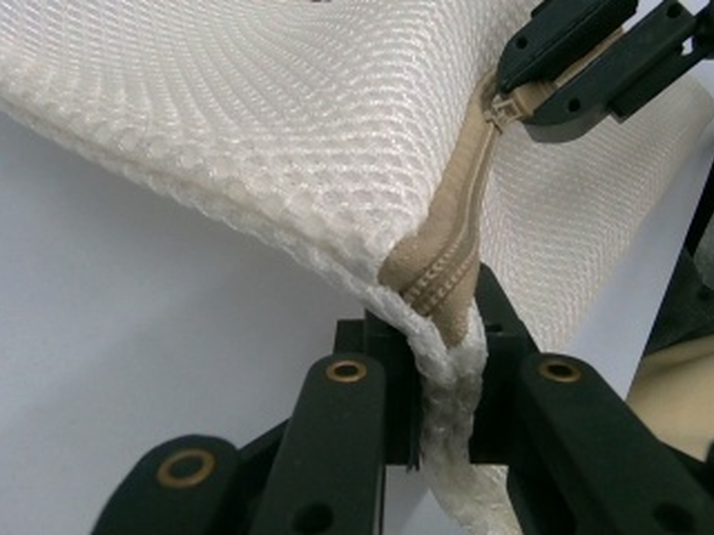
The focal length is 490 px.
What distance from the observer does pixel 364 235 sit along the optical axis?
0.070 m

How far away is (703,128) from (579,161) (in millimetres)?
111

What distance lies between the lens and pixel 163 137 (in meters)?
0.080

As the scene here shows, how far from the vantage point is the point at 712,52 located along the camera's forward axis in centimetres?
10.5

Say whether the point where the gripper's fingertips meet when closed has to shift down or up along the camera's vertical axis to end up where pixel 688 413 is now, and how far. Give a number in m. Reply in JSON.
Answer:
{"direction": "down", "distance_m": 0.057}

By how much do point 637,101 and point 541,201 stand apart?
44 millimetres

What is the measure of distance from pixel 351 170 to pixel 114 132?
0.041 m

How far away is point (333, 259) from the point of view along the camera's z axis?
2.81 inches

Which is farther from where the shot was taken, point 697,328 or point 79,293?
point 697,328

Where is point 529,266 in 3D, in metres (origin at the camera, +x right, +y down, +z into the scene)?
(0.049, 0.000, 0.136)

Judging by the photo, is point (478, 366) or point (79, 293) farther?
point (79, 293)

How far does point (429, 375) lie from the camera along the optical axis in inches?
2.90

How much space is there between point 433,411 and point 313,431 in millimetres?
26

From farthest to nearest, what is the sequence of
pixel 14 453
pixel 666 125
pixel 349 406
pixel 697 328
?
pixel 697 328 → pixel 666 125 → pixel 14 453 → pixel 349 406

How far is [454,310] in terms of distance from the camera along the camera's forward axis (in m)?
0.070

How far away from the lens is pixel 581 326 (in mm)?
152

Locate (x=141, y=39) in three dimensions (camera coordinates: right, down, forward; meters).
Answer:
(-0.050, -0.053, 0.114)

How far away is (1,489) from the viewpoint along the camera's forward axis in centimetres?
8.9

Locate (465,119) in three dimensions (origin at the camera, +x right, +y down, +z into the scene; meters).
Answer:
(0.022, -0.030, 0.098)

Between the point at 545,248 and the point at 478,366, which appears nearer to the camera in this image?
the point at 478,366

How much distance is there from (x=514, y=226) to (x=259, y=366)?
0.081 meters

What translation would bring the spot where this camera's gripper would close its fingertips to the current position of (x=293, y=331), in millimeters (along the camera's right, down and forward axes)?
(-30, 8, 9)

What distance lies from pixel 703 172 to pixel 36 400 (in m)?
0.273

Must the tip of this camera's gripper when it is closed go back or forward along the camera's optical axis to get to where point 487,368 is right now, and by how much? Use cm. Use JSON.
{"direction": "back", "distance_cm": 4.1}

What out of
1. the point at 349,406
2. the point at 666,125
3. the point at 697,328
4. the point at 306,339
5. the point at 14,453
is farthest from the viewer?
the point at 697,328

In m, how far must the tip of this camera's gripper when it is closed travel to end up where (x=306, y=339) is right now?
0.030

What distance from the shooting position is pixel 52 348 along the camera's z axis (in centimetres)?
10.3
